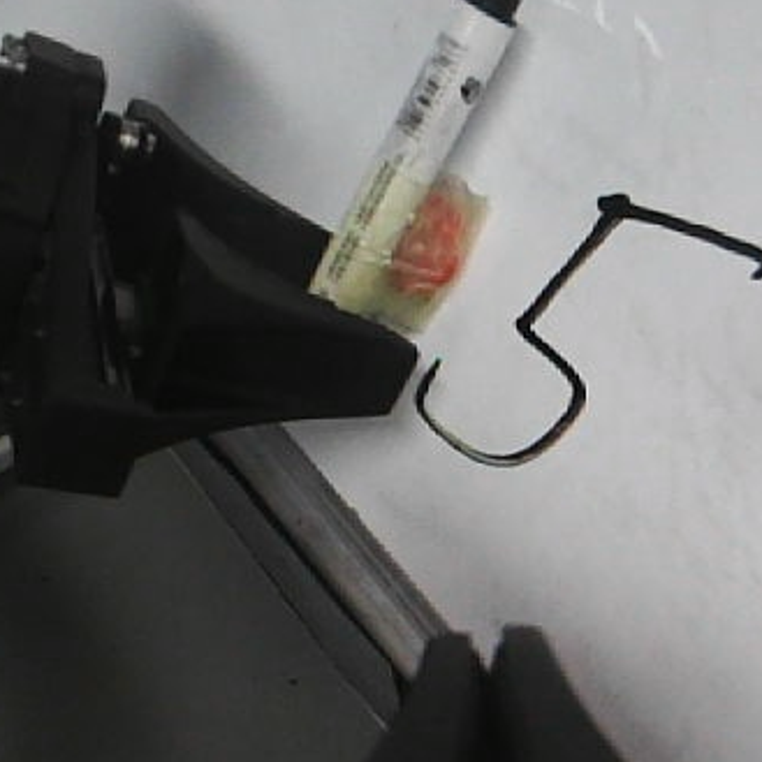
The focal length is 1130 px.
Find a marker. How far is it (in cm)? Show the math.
Location: (448, 89)
Endpoints: (393, 128), (448, 156)
Span in pixels = sqrt((448 - 393)**2 + (156 - 128)**2) = 62 px
Actual span ~ 1.6 cm
Distance = focal length * actual span / span in pixels = 1130 * 1.6 / 62 = 29.2 cm
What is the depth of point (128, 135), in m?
0.276
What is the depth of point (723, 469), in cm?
26.7
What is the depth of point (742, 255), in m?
0.261
